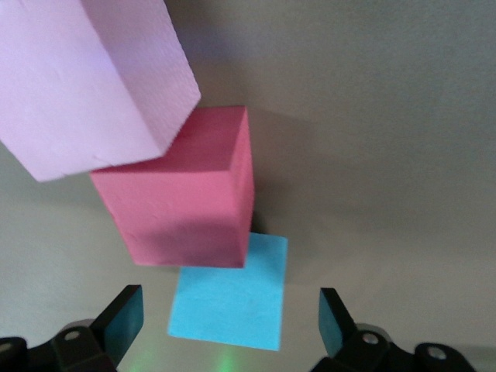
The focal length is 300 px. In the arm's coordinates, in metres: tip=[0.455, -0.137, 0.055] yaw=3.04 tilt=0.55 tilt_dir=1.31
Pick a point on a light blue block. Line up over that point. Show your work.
Light blue block: pixel (231, 297)
Spot straight below the gripper: (231, 302)
Error right in the image ≈ 0.000 m
Error up in the image ≈ 0.001 m
Image right, in the arm's axes = (cos(yaw), sin(yaw)) = (cos(3.04), sin(3.04)) = (-0.995, 0.101)
Image up, in the arm's axes = (-sin(yaw), cos(yaw)) = (-0.101, -0.995)
Move = error right × image right + error up × image up = 0.000 × (-0.995, 0.101) + 0.001 × (-0.101, -0.995) = (0.000, -0.001) m
Target = tip + move = (0.455, -0.137) + (0.000, -0.001) = (0.455, -0.138) m
Length of the move = √(0.000² + (-0.001)²) = 0.001 m
Lined up to begin with (within 0.02 m)? 0.001 < 0.02, so yes
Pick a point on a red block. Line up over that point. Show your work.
Red block: pixel (182, 198)
Spot straight below the gripper: (231, 302)
Error right in the image ≈ -0.016 m
Error up in the image ≈ 0.072 m
Image right, in the arm's axes = (cos(yaw), sin(yaw)) = (cos(3.04), sin(3.04)) = (-0.995, 0.101)
Image up, in the arm's axes = (-sin(yaw), cos(yaw)) = (-0.101, -0.995)
Move = error right × image right + error up × image up = -0.016 × (-0.995, 0.101) + 0.072 × (-0.101, -0.995) = (0.009, -0.073) m
Target = tip + move = (0.455, -0.137) + (0.009, -0.073) = (0.464, -0.210) m
Length of the move = √(0.009² + (-0.073)²) = 0.074 m
Lined up to begin with (within 0.02 m)? 0.074 ≥ 0.02, so no
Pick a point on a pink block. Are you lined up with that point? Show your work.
Pink block: pixel (86, 77)
Spot straight below the gripper: (231, 302)
Error right in the image ≈ -0.040 m
Error up in the image ≈ 0.121 m
Image right, in the arm's axes = (cos(yaw), sin(yaw)) = (cos(3.04), sin(3.04)) = (-0.995, 0.101)
Image up, in the arm's axes = (-sin(yaw), cos(yaw)) = (-0.101, -0.995)
Move = error right × image right + error up × image up = -0.040 × (-0.995, 0.101) + 0.121 × (-0.101, -0.995) = (0.028, -0.124) m
Target = tip + move = (0.455, -0.137) + (0.028, -0.124) = (0.483, -0.261) m
Length of the move = √(0.028² + (-0.124)²) = 0.127 m
Lined up (within 0.02 m)? 0.127 ≥ 0.02, so no
